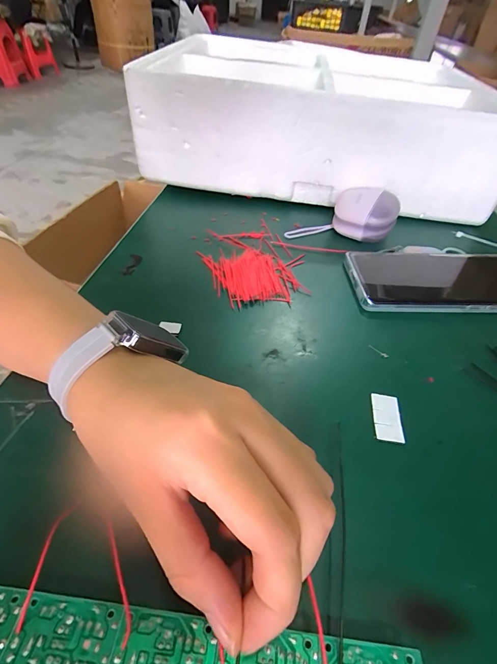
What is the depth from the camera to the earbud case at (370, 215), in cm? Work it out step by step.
Opposite edges: (333, 213), (399, 213)
True size across the line of sight ≈ 6.6 cm
Size in pixels = 399 − 333 = 66 px
Focal length ≈ 340 px
Depth = focal length × true size / size in pixels = 340 × 6.6 / 66 = 34.0 cm
